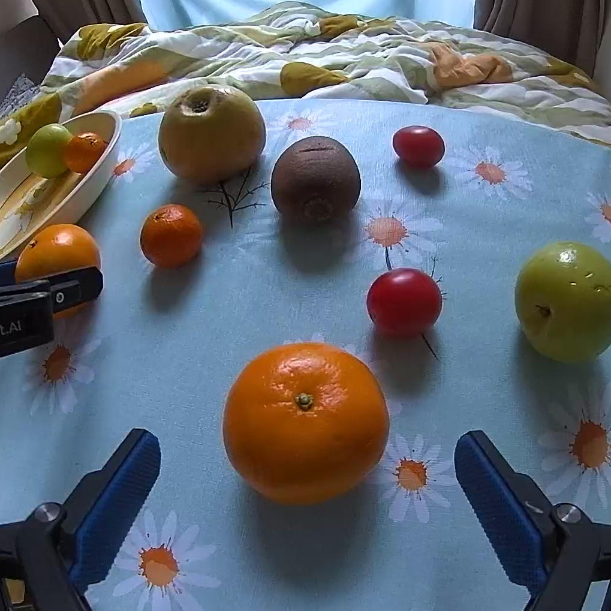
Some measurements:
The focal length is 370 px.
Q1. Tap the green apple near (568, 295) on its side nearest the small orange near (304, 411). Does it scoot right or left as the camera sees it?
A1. right

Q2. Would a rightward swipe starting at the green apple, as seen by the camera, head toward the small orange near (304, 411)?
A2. no

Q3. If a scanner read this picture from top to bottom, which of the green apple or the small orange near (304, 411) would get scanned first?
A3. the green apple

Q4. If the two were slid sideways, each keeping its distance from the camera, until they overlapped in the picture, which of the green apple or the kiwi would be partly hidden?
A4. the kiwi

